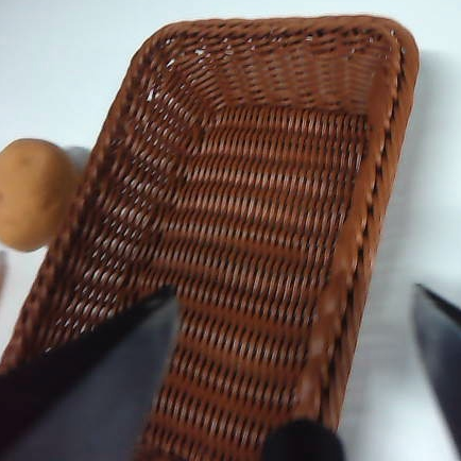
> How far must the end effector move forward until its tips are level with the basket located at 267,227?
185 millimetres
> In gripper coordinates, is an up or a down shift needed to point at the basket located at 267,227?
Down
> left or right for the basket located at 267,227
Left
